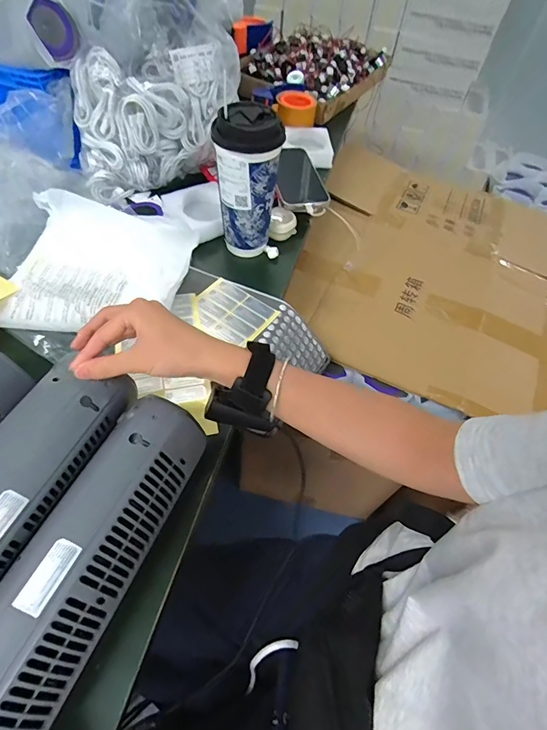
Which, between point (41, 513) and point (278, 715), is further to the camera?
point (278, 715)

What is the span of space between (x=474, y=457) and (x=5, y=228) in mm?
628

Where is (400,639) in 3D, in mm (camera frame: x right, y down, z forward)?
(111, 241, 344)

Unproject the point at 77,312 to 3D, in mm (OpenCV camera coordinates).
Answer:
(-232, -63, 463)

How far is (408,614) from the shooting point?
34.3 centimetres

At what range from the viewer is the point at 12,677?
239 millimetres

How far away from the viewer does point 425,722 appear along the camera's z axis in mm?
291

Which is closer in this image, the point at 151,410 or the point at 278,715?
the point at 151,410

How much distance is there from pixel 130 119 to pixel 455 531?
63.1cm

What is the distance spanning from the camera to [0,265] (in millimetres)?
524

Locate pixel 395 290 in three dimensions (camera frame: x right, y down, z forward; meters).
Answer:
(0.220, -0.135, 0.708)

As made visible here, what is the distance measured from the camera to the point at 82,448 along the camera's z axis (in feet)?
1.12

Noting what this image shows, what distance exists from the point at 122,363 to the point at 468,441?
0.29 m

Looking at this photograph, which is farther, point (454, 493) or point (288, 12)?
point (288, 12)

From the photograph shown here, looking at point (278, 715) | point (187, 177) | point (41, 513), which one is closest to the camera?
point (41, 513)

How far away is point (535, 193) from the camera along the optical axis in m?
1.01

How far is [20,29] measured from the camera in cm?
48.8

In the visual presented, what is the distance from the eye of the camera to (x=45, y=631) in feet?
0.84

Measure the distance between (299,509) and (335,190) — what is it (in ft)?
2.99

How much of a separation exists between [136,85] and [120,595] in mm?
595

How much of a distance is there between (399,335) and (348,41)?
0.81 metres

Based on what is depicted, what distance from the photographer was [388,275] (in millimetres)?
734

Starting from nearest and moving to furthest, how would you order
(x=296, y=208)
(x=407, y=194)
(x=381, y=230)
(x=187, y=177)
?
(x=296, y=208) → (x=187, y=177) → (x=381, y=230) → (x=407, y=194)
